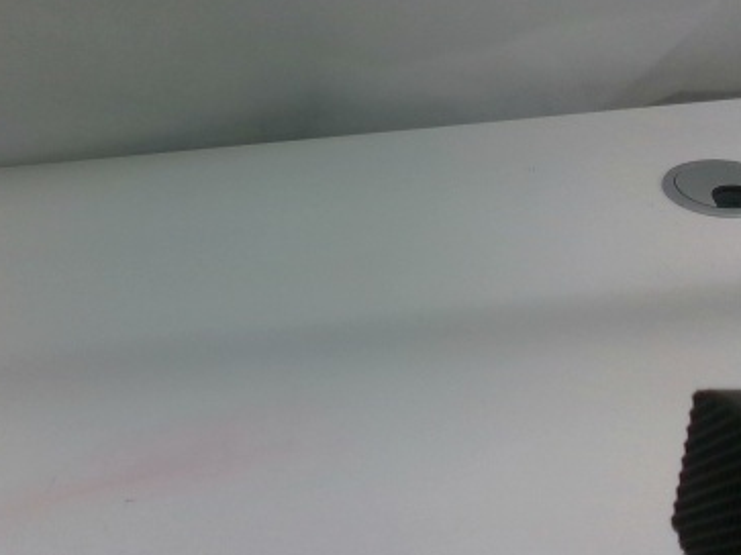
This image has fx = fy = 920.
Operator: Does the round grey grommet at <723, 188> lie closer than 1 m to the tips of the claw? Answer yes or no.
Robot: Yes.
